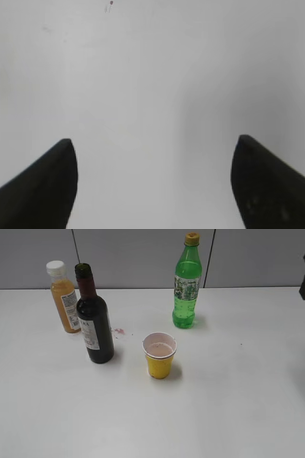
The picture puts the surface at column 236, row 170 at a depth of 11.8 cm.
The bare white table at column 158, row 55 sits 31.9 cm from the camera.
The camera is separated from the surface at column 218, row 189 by 36.2 cm.
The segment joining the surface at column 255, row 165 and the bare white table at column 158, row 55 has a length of 23.6 cm.
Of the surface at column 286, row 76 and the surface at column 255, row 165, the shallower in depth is the surface at column 255, row 165.
